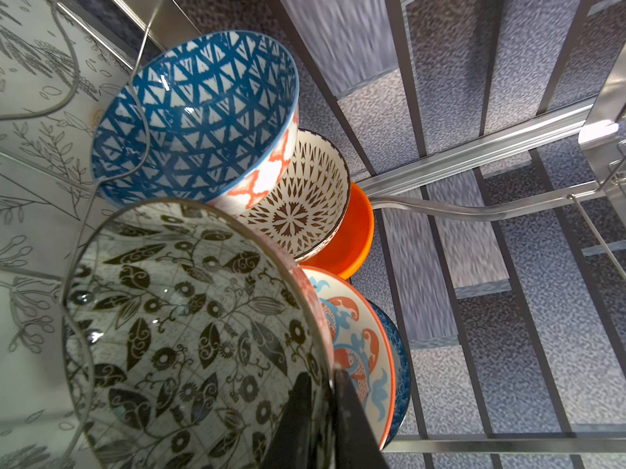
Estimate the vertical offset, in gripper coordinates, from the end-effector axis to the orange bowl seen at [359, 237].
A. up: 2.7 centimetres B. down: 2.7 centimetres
B. down: 2.7 centimetres
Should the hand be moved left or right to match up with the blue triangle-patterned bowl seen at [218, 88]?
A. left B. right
A. left
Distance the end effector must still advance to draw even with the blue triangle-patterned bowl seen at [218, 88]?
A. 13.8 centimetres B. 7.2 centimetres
A. 13.8 centimetres
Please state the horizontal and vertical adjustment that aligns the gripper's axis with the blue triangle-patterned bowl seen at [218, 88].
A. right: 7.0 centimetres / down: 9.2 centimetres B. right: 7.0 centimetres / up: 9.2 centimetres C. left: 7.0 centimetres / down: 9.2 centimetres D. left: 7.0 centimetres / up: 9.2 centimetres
D. left: 7.0 centimetres / up: 9.2 centimetres
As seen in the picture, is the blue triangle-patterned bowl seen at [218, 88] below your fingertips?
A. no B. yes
A. no
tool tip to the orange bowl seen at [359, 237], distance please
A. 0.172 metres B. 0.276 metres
A. 0.172 metres
